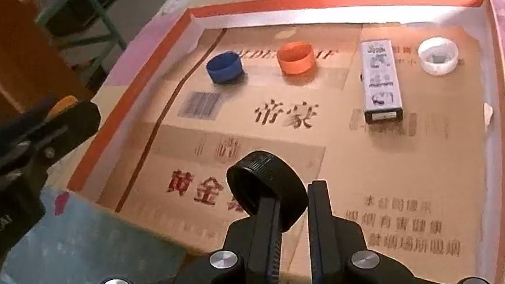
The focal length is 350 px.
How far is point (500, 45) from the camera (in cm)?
20.5
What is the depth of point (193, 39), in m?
0.367
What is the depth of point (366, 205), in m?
0.196
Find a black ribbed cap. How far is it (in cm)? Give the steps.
Pixel: (267, 182)
Edge pixels: (239, 160), (298, 219)
Size in the image = sqrt((298 - 239)**2 + (219 - 160)**2) = 83 px
Actual size ~ 2.8 cm
Depth = focal length * actual size / size in the image = 350 * 2.8 / 83 = 11.8 cm
